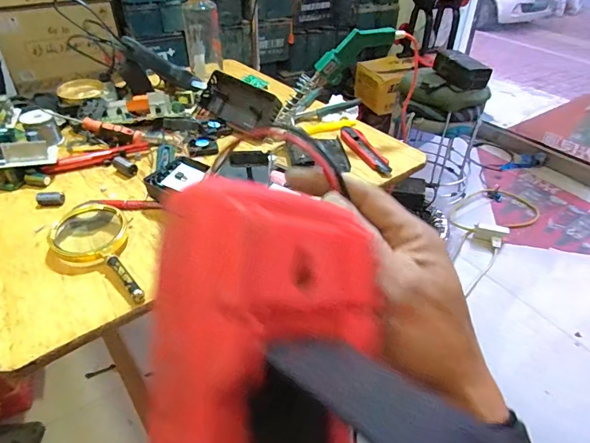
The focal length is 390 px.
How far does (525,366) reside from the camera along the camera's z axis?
1119 millimetres

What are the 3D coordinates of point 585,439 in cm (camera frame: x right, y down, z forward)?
(70.9, 53.2, 96.4)

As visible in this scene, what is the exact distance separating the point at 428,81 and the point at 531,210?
0.599 metres

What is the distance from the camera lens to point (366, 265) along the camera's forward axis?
0.594 feet

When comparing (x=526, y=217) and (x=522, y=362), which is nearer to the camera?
(x=522, y=362)

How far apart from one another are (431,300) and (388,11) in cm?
182.8

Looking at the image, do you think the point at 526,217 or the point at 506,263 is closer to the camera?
the point at 506,263

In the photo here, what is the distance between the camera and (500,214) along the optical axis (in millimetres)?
1424

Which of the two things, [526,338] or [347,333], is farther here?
[526,338]

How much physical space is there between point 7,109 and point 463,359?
0.794 metres

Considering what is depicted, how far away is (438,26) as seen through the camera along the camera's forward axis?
1.595 metres

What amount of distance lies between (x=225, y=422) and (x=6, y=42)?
1525 mm

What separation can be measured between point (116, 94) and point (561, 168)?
162.5cm

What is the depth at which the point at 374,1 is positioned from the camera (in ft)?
5.731

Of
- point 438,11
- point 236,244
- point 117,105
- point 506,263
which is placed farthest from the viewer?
point 438,11

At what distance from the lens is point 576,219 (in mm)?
1403

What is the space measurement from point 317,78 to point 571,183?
1.393 meters

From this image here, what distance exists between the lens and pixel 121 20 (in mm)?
1378

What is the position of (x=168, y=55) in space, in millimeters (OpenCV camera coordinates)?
(-459, -603, 1434)

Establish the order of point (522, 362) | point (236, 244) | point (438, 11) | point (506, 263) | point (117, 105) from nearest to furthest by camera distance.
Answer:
point (236, 244)
point (117, 105)
point (522, 362)
point (506, 263)
point (438, 11)

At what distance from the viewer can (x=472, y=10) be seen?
1750 mm

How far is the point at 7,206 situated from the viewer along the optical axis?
564mm

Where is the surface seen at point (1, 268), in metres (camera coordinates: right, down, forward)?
(-0.351, 0.056, 0.472)
